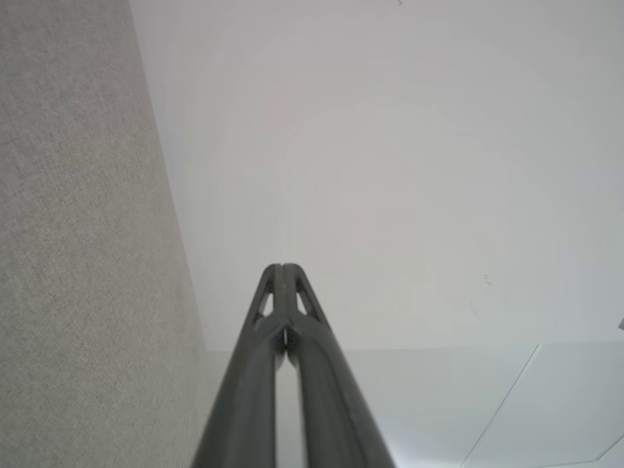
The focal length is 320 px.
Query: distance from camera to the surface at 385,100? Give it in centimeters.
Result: Roughly 50 cm from the viewpoint.
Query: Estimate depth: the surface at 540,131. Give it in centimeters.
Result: That's 53 cm.
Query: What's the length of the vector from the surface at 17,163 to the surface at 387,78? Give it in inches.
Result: Estimated: 19 in.
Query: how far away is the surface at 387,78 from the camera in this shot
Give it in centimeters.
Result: Around 49 cm.
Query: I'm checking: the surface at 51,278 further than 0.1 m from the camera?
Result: yes
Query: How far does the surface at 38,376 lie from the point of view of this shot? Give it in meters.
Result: It's about 0.17 m away.
